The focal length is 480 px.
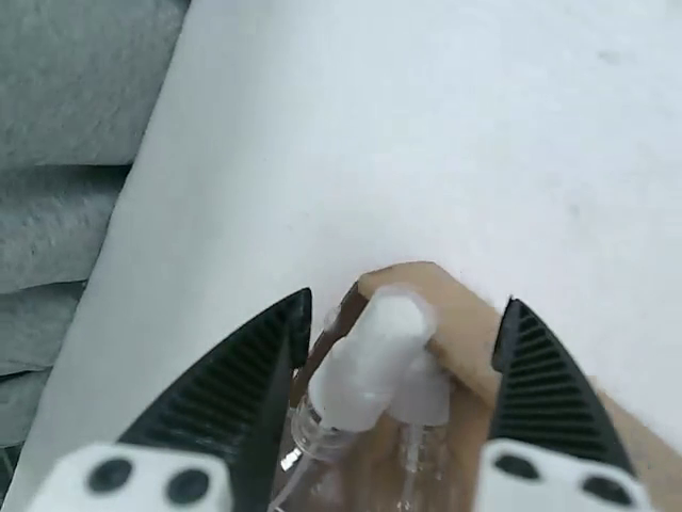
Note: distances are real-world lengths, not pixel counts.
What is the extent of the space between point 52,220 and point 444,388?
244 millimetres

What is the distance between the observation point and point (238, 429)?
3.54 inches

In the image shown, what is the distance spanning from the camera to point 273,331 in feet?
0.390

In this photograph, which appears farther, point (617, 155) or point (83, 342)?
point (83, 342)

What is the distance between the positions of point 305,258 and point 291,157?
48mm

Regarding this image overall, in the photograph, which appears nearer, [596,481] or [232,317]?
[596,481]

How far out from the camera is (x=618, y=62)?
0.480 ft

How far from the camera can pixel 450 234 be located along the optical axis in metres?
0.183

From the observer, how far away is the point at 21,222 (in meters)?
0.272

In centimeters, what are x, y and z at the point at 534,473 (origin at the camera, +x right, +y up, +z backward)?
(3.1, -3.4, -7.5)

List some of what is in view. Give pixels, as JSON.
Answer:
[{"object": "spray-topped bottle", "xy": [372, 347]}]

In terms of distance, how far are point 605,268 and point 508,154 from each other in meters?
0.049

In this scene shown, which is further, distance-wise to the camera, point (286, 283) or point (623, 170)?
point (286, 283)

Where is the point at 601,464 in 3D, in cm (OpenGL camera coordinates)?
(4.3, -3.4, -7.8)

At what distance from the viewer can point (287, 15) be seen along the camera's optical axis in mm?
221

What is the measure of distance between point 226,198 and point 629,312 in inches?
7.44

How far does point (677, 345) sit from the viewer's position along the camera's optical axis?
14.5 cm

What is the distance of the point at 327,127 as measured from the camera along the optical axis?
213 mm
